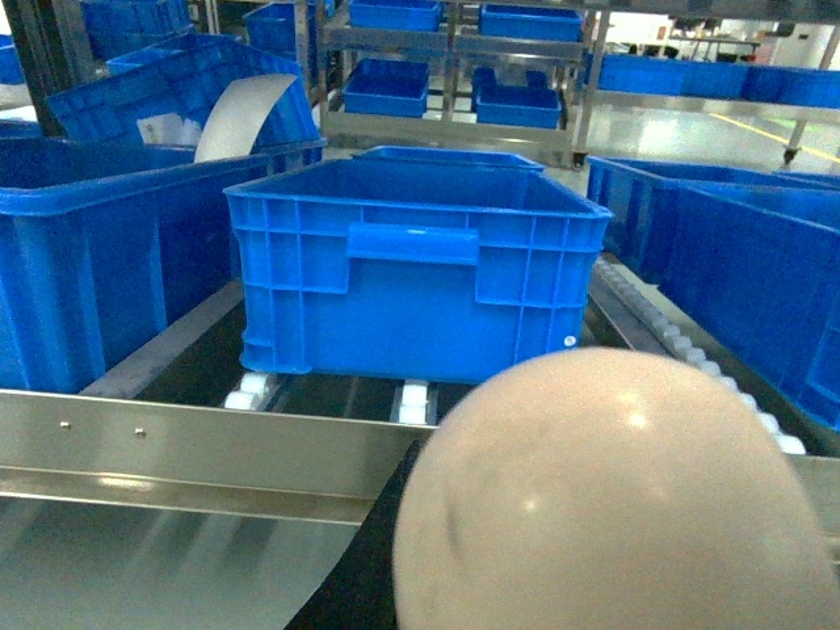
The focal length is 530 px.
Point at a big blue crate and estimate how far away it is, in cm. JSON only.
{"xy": [391, 272], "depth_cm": 43.6}
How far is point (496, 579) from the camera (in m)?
0.070
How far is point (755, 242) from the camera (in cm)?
57.5
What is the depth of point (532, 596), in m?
0.067
